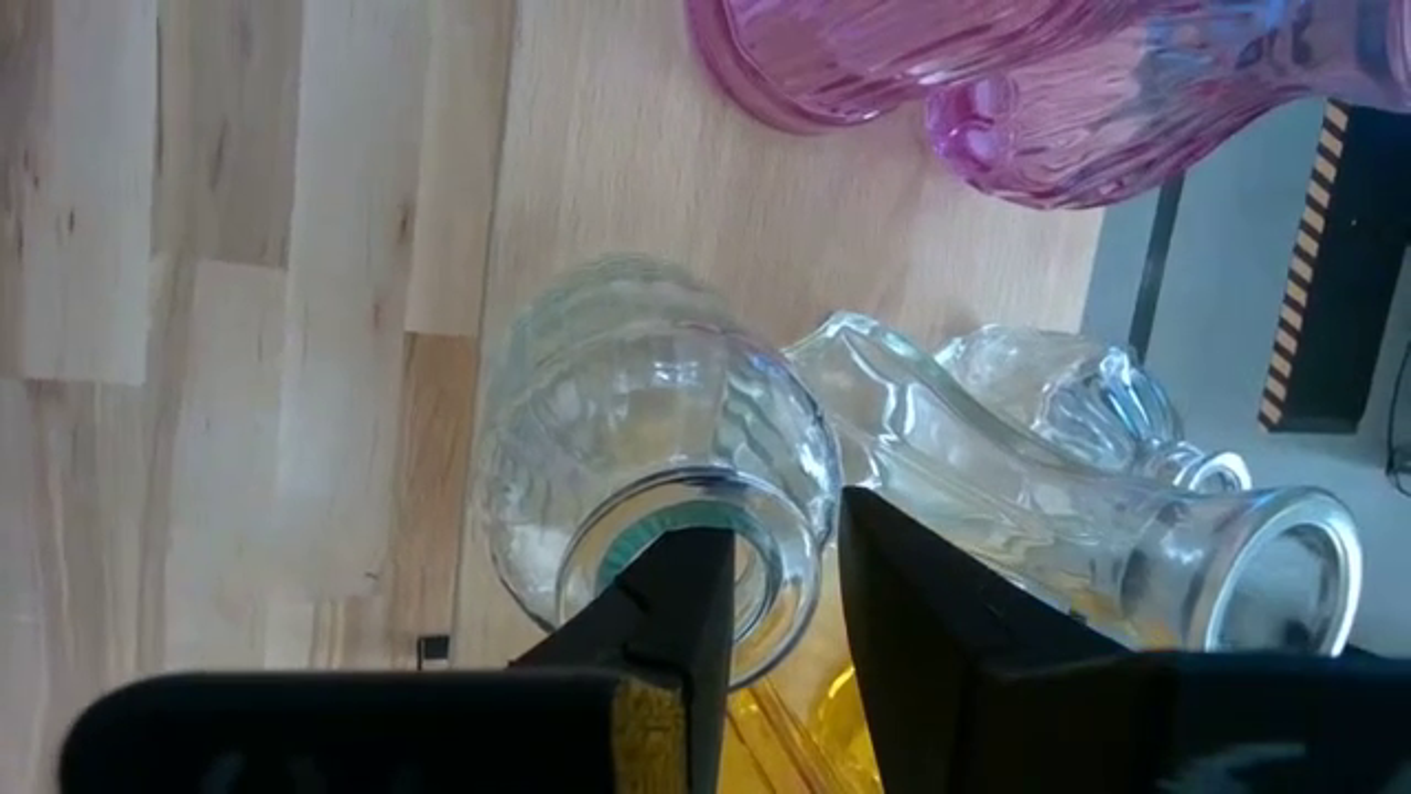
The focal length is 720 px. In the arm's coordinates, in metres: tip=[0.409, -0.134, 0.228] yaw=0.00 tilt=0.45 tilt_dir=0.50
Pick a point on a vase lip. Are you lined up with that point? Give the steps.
Vase lip: at (1290, 510)
Where the gripper would land: (542, 366)
Offset right in the image ≈ 0.057 m
Offset up in the image ≈ 0.005 m, ignoring height (the point only appears below the landing spot because of the viewpoint)
Image right, in the arm's axes = (cos(yaw), sin(yaw)) = (cos(0.00), sin(0.00)) = (1.000, 0.000)
Image up, in the arm's axes = (-sin(yaw), cos(yaw)) = (0.000, 1.000)
Move = offset right × image right + offset up × image up = 0.057 × (1.000, 0.000) + 0.005 × (0.000, 1.000) = (0.057, 0.005) m
Target = tip + move = (0.409, -0.134) + (0.057, 0.005) = (0.466, -0.129) m
Distance to move = √(0.057² + 0.005²) = 0.057 m
Lined up (within 0.02 m)? 0.057 ≥ 0.02, so no
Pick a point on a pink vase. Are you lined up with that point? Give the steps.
Pink vase: at (1070, 131)
Where the gripper would land: (542, 366)
Offset right in the image ≈ 0.091 m
Offset up in the image ≈ 0.071 m
Image right, in the arm's axes = (cos(yaw), sin(yaw)) = (cos(0.00), sin(0.00)) = (1.000, 0.000)
Image up, in the arm's axes = (-sin(yaw), cos(yaw)) = (0.000, 1.000)
Move = offset right × image right + offset up × image up = 0.091 × (1.000, 0.000) + 0.071 × (0.000, 1.000) = (0.091, 0.071) m
Target = tip + move = (0.409, -0.134) + (0.091, 0.071) = (0.500, -0.063) m
Distance to move = √(0.091² + 0.071²) = 0.115 m
Lined up (within 0.02 m)? 0.115 ≥ 0.02, so no
